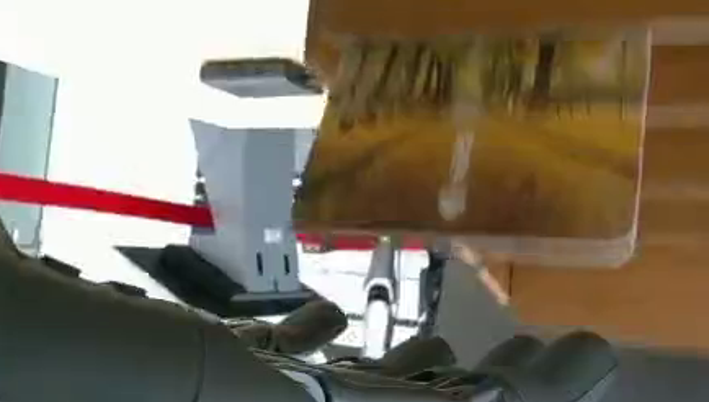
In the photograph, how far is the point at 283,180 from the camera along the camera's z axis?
169.4cm

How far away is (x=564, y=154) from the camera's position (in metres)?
0.100

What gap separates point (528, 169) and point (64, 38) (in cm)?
43.1

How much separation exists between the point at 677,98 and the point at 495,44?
36 mm

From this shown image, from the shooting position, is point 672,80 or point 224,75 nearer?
point 672,80

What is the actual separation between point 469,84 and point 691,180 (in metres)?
0.059

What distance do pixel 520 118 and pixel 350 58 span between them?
38mm

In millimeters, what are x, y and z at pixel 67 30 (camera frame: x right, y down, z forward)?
(-174, -105, 447)

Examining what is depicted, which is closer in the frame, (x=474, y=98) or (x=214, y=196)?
(x=474, y=98)

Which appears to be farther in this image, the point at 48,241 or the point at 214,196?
the point at 48,241

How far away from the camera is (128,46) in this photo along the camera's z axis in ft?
1.548

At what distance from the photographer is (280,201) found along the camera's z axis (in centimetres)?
167.7

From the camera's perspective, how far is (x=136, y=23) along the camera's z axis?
1.371 ft

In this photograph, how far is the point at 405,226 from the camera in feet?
0.345

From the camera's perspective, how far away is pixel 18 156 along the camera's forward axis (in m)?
3.492

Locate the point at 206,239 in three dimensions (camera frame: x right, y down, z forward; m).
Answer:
(-0.321, 0.083, 1.611)

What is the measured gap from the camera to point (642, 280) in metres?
0.216

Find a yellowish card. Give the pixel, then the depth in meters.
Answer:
(472, 144), 0.108 meters
